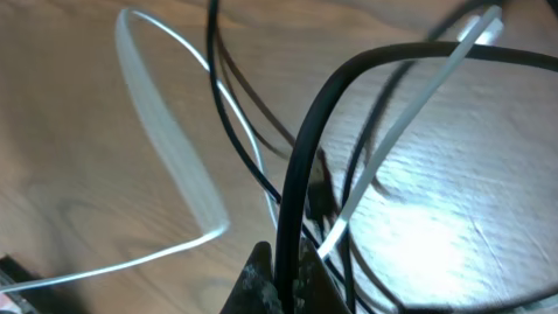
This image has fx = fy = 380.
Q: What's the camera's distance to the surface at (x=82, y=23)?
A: Roughly 289 millimetres
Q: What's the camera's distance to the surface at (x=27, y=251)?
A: Roughly 541 millimetres
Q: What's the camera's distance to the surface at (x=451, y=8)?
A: Roughly 149 millimetres
